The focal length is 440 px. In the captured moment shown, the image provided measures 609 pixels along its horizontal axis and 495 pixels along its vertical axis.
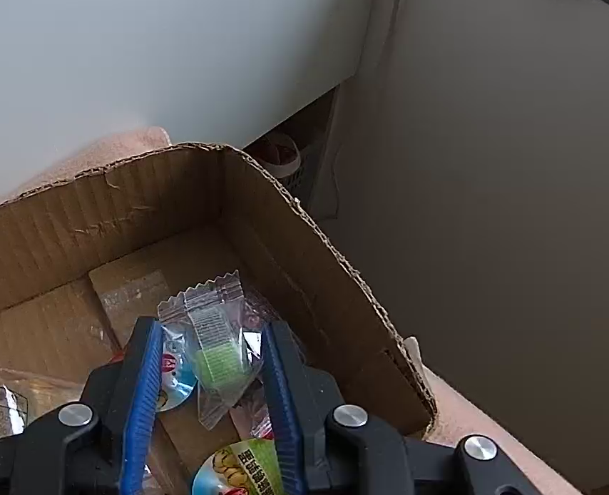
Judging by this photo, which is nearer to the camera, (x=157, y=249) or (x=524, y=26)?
(x=157, y=249)

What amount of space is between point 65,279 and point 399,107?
1.763 ft

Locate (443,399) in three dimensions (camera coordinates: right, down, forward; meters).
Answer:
(0.076, 0.078, 0.213)

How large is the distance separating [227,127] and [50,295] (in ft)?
0.937

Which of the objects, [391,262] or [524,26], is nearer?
[524,26]

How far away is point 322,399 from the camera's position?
0.293ft

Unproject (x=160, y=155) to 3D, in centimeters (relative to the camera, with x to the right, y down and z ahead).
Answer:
(-6.6, -4.3, 19.3)

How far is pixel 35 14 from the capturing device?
0.189 meters

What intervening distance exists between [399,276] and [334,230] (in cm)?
15.7

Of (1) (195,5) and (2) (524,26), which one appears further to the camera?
(2) (524,26)

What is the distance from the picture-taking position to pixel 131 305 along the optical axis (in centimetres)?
20.3

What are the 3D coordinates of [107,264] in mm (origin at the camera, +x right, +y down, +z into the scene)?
(-102, 10, 214)

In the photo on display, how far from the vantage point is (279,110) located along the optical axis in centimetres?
50.6

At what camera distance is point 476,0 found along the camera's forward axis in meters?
0.445

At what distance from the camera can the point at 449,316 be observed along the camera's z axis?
2.552 ft

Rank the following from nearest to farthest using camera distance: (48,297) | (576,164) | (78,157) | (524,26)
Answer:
(48,297) → (78,157) → (524,26) → (576,164)

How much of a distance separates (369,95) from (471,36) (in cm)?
19.7

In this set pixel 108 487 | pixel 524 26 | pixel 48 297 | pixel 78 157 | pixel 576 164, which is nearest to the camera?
pixel 108 487

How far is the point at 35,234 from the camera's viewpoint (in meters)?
0.177

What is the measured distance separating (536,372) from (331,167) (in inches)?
20.92

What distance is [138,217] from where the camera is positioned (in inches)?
8.28

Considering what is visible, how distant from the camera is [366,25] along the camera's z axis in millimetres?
558

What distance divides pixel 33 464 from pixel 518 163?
0.606m
